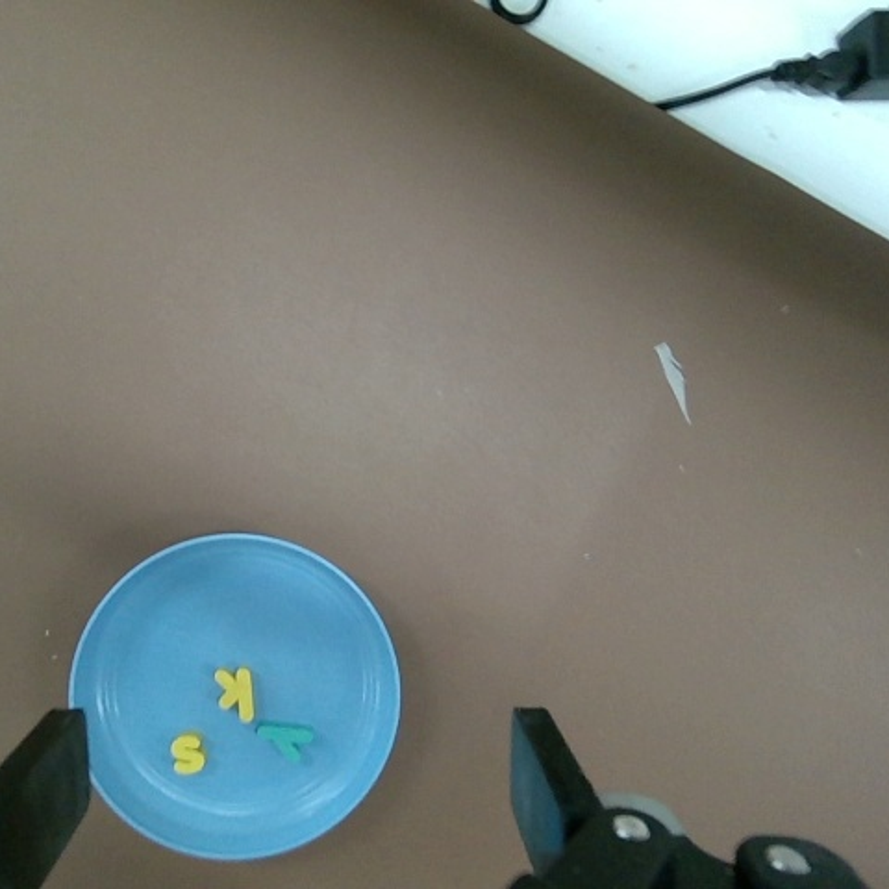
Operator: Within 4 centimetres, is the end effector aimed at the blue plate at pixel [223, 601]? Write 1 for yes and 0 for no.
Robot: 0
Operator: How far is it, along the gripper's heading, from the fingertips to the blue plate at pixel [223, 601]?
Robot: approximately 28.1 centimetres
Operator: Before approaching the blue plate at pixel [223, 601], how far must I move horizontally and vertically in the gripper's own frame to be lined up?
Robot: 6.7 centimetres left, then 5.5 centimetres down
